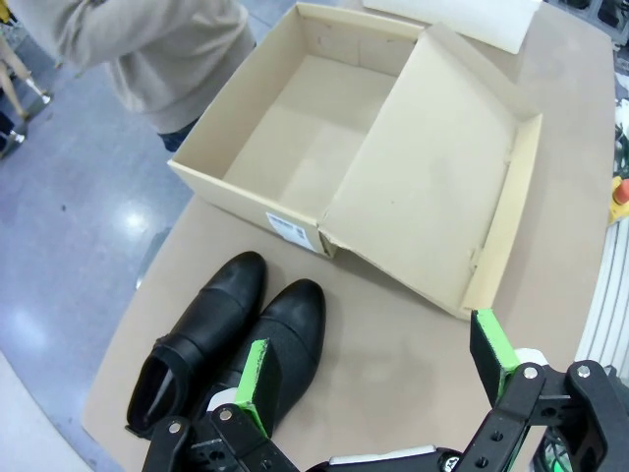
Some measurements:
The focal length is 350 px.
**Question:** distance from camera to pixel (419,28)? Roughly is fine.
**Answer:** 423 millimeters

**Question:** distance from camera to pixel (186,398)? Roughly is fine.
**Answer:** 352 millimeters

**Question:** distance from camera to pixel (126,286)? Roughly is fine.
**Answer:** 1489 millimeters

**Question:** distance from camera to pixel (66,315)? Roughly is fine.
**Answer:** 1495 millimeters

